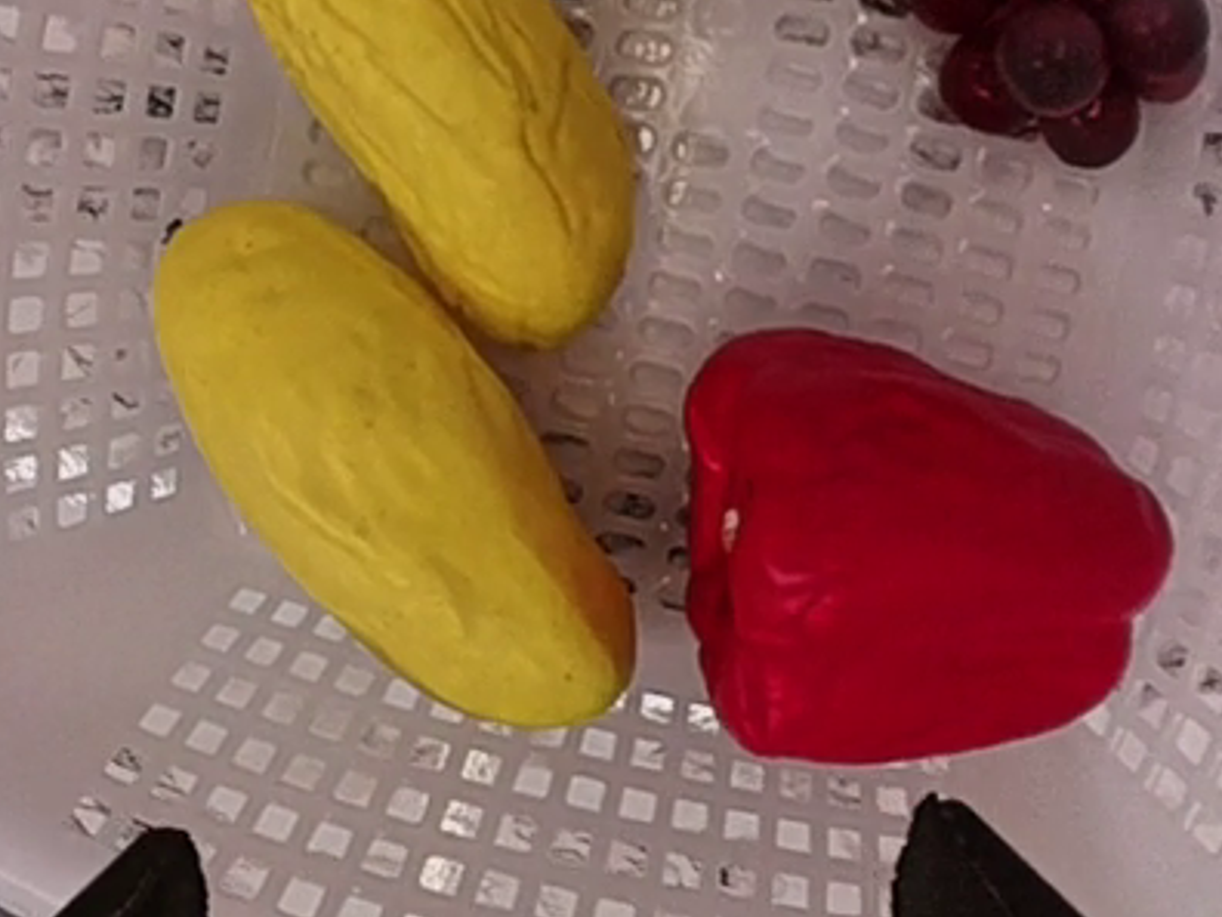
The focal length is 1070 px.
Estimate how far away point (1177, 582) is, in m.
0.172
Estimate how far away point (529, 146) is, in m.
0.174
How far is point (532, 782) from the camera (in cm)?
19.5
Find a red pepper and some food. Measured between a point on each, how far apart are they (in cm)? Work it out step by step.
Red pepper: pixel (930, 563), depth ≈ 15.3 cm
Food: pixel (347, 415), depth ≈ 17.3 cm
Difference across the image ≈ 9.4 cm
Depth difference = 17.3 - 15.3 = 2.0 cm
Total distance = √(difference across the image² + depth difference²) = √(9.4² + 2.0²) = 9.6 cm
